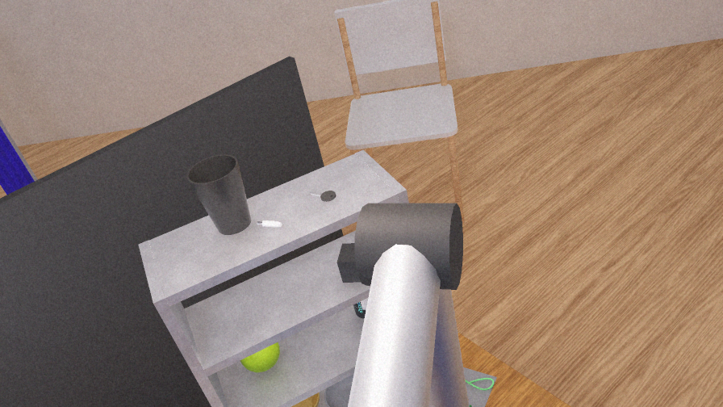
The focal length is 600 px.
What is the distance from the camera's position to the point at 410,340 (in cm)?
55.4

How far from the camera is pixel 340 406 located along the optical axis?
115.8 cm

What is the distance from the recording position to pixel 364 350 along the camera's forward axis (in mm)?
561

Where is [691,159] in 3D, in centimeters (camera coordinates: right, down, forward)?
(141.7, -18.9, 256.3)

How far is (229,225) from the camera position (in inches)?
34.83

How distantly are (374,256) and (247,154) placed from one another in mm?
665

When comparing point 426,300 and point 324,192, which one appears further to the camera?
point 324,192

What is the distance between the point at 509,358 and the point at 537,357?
3.47 inches

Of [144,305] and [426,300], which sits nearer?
[426,300]

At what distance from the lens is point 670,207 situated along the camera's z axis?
2.345 m

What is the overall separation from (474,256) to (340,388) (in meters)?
1.259

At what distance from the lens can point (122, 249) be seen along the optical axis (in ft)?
3.707

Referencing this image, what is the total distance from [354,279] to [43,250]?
545mm

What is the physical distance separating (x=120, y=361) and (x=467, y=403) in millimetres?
740

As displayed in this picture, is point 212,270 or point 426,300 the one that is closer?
point 426,300

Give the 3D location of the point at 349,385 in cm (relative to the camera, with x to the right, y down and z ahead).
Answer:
(-2.3, 36.4, 119.3)

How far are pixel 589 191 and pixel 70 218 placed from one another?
6.848 ft

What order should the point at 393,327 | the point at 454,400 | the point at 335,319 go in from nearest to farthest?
the point at 393,327 < the point at 454,400 < the point at 335,319

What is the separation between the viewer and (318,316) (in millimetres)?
947

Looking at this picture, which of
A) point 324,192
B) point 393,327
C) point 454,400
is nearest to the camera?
point 393,327

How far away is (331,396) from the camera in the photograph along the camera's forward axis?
117.5cm

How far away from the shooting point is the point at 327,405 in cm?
114.7

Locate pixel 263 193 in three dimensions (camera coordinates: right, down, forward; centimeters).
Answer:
(-16.0, -1.6, 97.3)
